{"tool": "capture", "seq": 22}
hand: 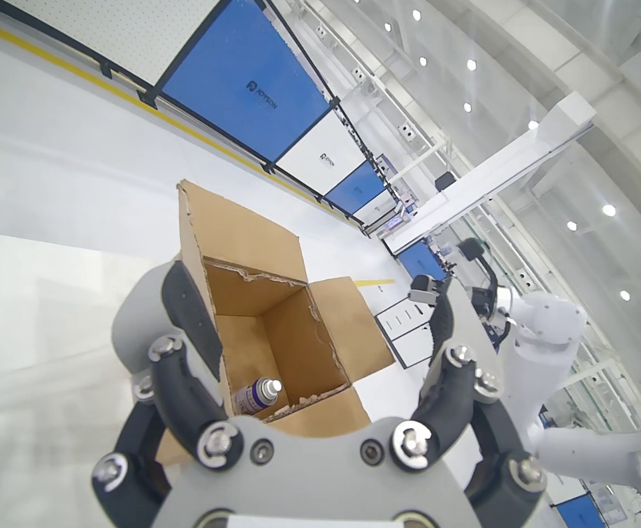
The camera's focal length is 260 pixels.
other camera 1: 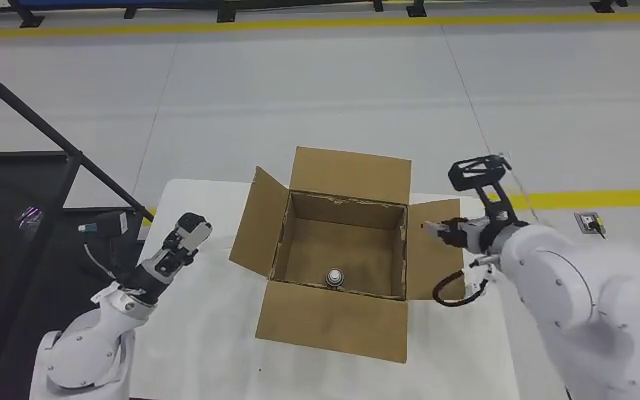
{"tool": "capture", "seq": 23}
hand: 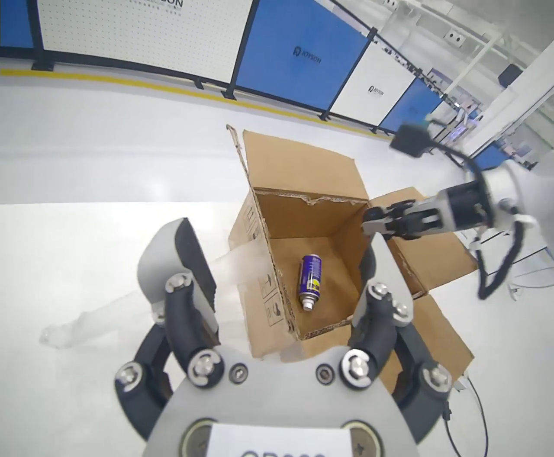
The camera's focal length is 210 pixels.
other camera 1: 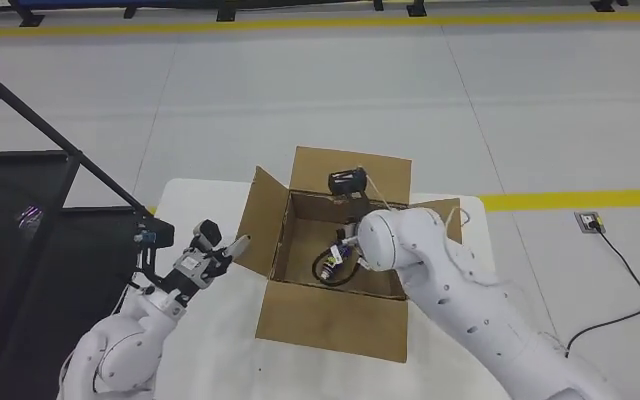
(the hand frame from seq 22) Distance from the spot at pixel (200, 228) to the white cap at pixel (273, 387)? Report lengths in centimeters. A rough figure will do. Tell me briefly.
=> About 27 cm apart.
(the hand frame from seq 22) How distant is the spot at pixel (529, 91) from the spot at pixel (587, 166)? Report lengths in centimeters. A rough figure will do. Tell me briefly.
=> My estimate is 233 cm.
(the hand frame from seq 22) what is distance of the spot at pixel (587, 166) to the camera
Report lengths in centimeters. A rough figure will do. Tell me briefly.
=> Approximately 595 cm.
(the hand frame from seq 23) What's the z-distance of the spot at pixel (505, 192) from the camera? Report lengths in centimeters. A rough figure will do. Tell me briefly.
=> Its depth is about 20 cm.
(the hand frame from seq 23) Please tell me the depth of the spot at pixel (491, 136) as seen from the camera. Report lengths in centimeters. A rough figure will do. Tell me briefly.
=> I'd estimate 488 cm.
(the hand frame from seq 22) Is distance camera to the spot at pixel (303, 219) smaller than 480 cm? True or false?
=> True
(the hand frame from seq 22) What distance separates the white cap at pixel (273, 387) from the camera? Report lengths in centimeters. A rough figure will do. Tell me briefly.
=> About 40 cm.
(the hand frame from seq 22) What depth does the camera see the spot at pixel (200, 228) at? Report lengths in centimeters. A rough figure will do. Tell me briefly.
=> It's roughly 38 cm from the lens.
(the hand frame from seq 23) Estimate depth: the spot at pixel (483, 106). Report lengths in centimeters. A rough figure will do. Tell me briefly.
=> 489 cm, roughly.
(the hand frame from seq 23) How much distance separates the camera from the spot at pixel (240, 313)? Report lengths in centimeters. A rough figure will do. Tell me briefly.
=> The depth is 38 cm.
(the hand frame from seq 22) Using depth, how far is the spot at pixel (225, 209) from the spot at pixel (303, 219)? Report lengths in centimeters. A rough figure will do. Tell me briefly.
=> Around 299 cm.
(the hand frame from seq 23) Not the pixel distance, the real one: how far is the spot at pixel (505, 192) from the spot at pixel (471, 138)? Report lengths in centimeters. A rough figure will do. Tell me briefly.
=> Estimated: 741 cm.
